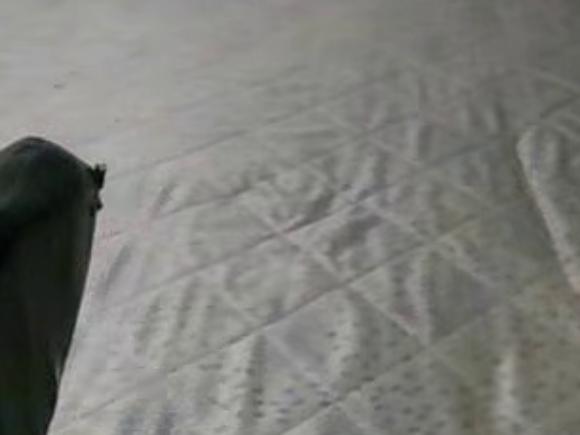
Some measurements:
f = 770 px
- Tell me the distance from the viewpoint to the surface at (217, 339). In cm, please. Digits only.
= 65.8
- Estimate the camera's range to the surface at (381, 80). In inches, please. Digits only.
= 40.1
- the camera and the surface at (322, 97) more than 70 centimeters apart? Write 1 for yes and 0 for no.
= 1
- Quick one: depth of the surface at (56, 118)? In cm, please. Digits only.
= 97.5
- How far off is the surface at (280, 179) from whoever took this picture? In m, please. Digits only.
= 0.844
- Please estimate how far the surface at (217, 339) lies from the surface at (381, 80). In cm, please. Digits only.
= 49.3
